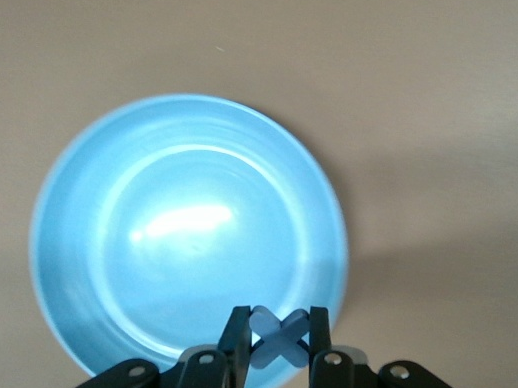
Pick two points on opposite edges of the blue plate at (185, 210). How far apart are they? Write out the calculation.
True size ≈ 19.4 cm
Edge pixels: (32, 271), (328, 183)
Size in the image = √((328 − 32)² + (271 − 183)²) = 309 px
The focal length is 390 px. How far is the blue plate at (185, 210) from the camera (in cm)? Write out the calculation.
Distance from the camera = focal length × true size / size in the image = 390 × 19.4 / 309 = 24.5 cm
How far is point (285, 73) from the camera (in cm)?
26.1
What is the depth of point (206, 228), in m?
0.261
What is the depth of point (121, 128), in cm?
24.6
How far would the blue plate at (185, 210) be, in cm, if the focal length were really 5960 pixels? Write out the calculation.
Distance from the camera = focal length × true size / size in the image = 5960 × 19.4 / 309 = 374.2 cm
